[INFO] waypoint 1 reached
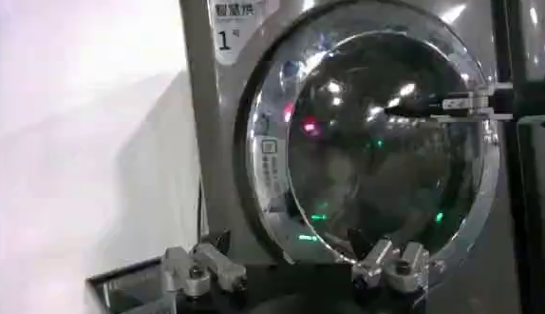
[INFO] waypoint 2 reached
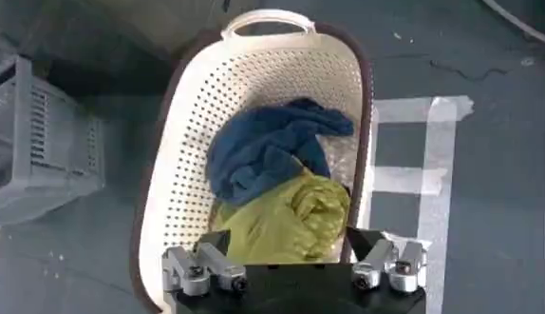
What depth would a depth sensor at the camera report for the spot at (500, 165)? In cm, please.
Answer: 42.3cm
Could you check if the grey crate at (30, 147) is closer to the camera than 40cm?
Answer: nope
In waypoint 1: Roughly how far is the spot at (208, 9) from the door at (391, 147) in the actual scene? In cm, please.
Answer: 43.3cm
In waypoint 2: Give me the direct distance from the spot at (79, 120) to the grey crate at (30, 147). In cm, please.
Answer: 15.8cm
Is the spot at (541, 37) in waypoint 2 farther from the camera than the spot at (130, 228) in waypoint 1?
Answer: nope
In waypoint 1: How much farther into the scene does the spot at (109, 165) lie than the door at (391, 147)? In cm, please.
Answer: 42.9cm
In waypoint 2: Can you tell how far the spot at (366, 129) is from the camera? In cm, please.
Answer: 33.0cm
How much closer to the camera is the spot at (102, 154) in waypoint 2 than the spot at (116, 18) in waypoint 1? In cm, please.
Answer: 36.5cm
